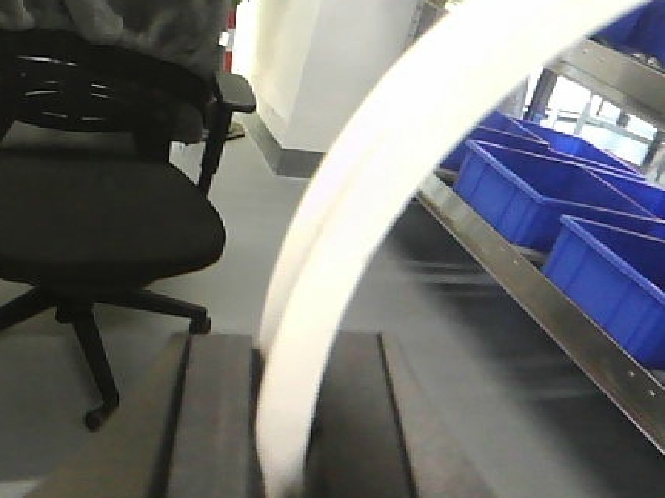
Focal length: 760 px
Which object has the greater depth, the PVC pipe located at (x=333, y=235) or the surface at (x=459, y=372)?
the surface at (x=459, y=372)
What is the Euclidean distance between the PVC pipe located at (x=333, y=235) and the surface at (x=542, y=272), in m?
approximately 1.91 m
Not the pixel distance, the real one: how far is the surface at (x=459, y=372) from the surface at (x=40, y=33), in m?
approximately 1.36 m
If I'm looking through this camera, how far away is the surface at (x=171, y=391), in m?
approximately 0.09 m
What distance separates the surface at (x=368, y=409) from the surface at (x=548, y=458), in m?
approximately 1.96 m
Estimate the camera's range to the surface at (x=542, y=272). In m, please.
approximately 1.93 m
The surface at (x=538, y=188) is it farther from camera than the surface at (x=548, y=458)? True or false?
true
